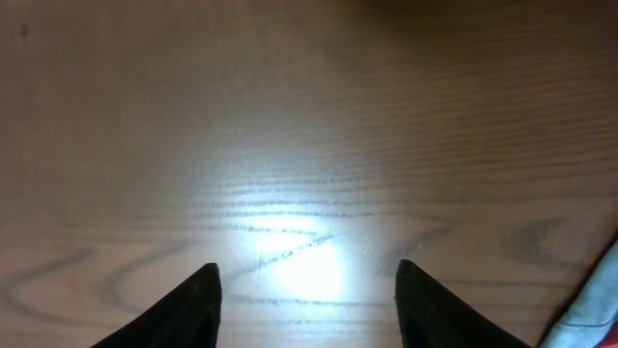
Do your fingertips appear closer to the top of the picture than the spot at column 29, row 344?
yes
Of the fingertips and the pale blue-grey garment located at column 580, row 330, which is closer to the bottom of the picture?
the pale blue-grey garment located at column 580, row 330
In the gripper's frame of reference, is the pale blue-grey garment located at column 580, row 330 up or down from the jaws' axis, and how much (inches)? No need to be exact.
down: 5 in
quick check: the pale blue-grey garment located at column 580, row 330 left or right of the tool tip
right
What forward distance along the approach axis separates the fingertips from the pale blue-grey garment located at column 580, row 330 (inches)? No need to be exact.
~4 in
